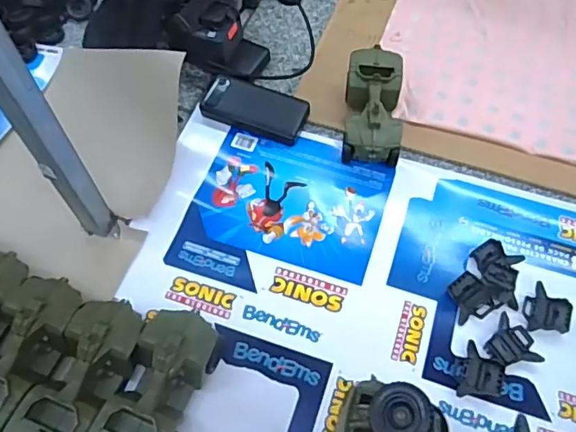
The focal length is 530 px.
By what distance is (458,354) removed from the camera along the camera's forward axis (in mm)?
627

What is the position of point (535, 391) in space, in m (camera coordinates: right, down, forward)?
(0.290, 0.206, 0.610)

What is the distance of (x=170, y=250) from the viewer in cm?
70.5

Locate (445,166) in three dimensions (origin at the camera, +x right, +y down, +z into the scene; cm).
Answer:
(23.0, -7.1, 76.6)

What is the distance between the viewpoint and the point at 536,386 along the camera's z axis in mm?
614

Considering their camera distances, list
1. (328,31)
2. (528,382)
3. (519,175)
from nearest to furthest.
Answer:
(528,382), (519,175), (328,31)

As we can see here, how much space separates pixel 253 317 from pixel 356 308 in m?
0.129

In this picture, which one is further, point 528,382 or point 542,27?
point 542,27

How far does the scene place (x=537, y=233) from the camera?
0.708 meters

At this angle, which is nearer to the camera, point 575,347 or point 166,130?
point 575,347

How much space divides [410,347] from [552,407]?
172 millimetres

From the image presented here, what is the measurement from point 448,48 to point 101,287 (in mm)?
647

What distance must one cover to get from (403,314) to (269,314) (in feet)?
0.548

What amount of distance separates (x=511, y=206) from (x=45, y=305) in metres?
0.603

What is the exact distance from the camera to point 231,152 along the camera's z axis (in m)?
0.786

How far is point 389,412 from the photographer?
1.214 feet

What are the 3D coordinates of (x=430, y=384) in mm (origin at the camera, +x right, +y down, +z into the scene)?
(165, 195, 610)

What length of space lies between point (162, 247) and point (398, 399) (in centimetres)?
42.3

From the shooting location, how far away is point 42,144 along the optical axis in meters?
0.550

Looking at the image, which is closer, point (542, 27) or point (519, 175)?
point (519, 175)

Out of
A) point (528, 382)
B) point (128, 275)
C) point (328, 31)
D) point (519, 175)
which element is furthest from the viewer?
point (328, 31)

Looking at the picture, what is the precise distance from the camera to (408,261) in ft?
2.288

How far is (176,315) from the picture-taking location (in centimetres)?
59.2
